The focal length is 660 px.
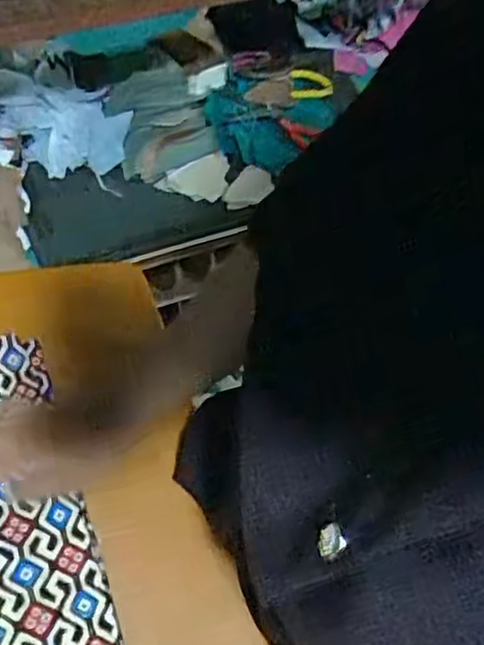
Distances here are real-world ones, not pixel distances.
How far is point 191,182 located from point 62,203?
170 millimetres

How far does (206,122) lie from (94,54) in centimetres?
19.4

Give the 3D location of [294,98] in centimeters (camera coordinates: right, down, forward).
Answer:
(7.0, -30.6, 95.4)

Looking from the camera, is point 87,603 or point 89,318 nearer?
point 87,603

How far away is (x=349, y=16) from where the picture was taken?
1.023 m

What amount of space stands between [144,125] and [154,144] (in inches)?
1.05

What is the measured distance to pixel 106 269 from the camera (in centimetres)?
72.8

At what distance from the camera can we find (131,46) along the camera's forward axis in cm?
94.4

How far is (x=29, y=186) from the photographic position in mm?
847

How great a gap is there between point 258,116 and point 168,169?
14.9 cm

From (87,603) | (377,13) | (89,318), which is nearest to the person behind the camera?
(87,603)

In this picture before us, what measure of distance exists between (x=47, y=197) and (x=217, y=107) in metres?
0.255

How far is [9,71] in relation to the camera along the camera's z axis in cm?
89.5

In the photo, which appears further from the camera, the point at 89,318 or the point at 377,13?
the point at 377,13

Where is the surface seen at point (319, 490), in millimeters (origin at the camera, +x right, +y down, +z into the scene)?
(33, 73, 280)

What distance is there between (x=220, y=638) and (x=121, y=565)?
122mm

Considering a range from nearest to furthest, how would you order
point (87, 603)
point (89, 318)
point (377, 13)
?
point (87, 603), point (89, 318), point (377, 13)

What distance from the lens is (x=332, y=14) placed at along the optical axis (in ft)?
3.338

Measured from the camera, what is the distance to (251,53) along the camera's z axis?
1.000m

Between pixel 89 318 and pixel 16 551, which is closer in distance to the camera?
pixel 16 551

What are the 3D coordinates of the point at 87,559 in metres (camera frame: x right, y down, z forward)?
(-0.134, 0.206, 0.545)

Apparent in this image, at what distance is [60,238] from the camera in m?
0.832

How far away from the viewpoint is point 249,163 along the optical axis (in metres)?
0.911
